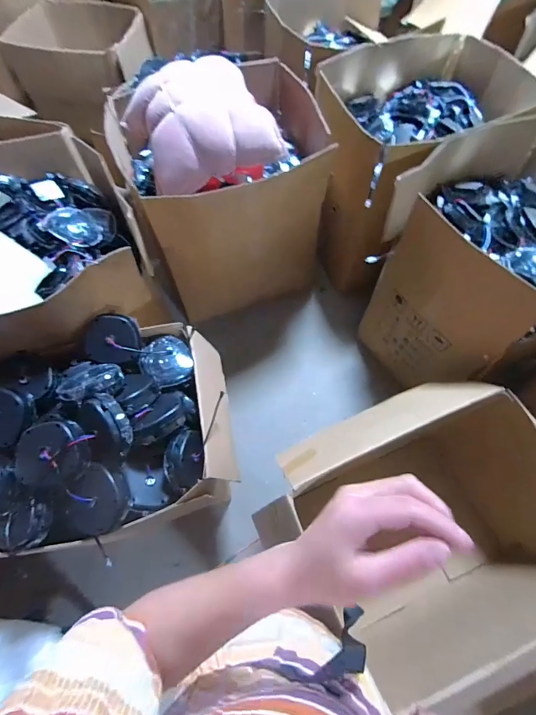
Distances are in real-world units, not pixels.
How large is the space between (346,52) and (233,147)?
33.70 inches

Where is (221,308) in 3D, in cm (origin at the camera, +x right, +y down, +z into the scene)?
(-20.9, -22.0, 156.2)

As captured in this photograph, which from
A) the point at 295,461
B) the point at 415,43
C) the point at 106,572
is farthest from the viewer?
the point at 415,43

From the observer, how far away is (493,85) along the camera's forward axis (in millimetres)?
1303

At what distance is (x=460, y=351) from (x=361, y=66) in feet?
3.88

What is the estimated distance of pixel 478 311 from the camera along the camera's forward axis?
99.3cm

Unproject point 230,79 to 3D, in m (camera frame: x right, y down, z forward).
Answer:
(-0.106, -0.771, 0.976)

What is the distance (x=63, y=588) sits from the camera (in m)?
1.08

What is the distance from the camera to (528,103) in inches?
48.51

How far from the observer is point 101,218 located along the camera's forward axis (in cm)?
108.9

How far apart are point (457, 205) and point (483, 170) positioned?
0.17 meters

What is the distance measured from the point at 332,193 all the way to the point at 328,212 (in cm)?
7.6

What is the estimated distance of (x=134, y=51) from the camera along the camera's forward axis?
1891 mm

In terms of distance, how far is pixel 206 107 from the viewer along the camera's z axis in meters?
0.88

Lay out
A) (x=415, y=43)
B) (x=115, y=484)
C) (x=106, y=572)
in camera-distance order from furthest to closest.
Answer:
1. (x=415, y=43)
2. (x=106, y=572)
3. (x=115, y=484)

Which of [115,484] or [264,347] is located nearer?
[115,484]

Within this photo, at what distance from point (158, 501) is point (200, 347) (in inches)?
16.32

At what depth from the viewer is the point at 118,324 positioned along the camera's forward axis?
0.95 m

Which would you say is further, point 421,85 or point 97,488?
point 421,85

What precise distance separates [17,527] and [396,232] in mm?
1286

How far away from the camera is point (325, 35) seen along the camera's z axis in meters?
1.69

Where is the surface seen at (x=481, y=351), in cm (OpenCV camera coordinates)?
(63.1, -1.7, 103.8)

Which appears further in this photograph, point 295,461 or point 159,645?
point 295,461
